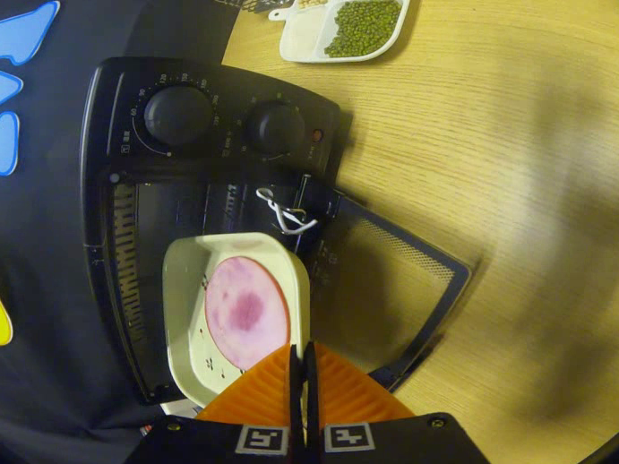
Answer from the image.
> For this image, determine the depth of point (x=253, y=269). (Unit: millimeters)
168 mm.
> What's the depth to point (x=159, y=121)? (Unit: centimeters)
12 cm.
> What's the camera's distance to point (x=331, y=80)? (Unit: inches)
9 in.
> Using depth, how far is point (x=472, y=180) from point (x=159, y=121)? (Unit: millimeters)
180 mm.
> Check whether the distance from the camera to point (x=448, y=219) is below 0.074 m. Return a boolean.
False
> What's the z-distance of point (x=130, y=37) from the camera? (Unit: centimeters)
28 cm.
